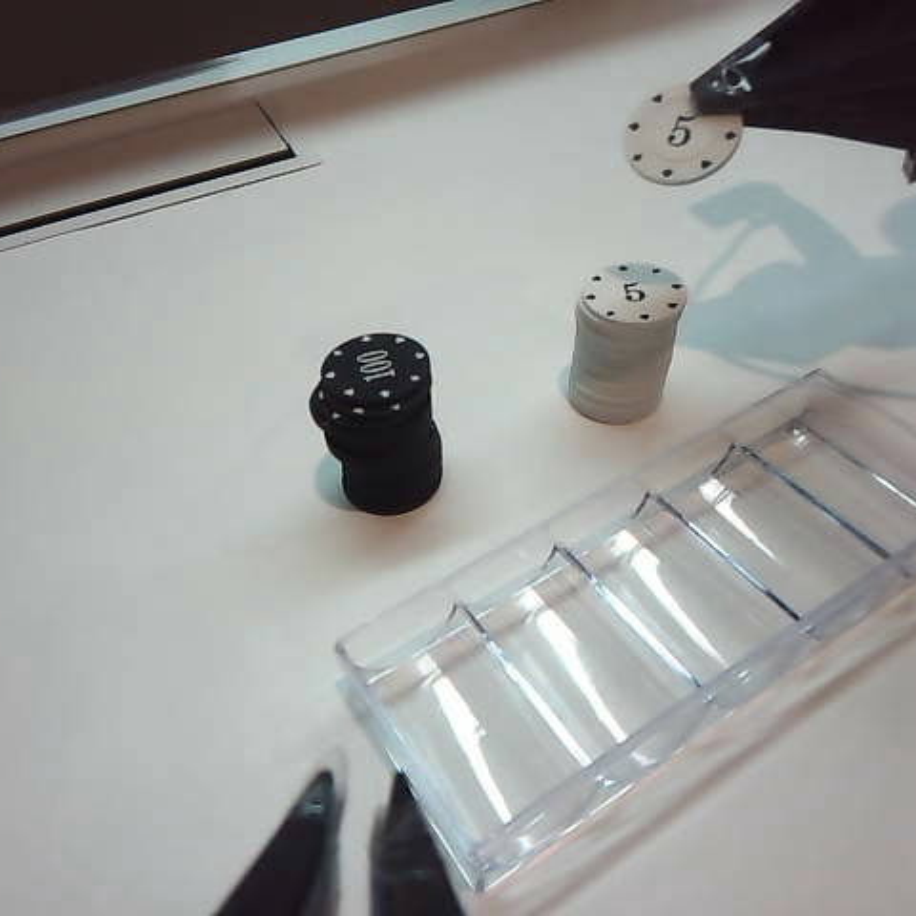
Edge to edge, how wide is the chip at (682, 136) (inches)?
1.0 in.

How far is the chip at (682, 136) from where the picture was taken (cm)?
28.5 cm.

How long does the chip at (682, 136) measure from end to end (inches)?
1.4 in.

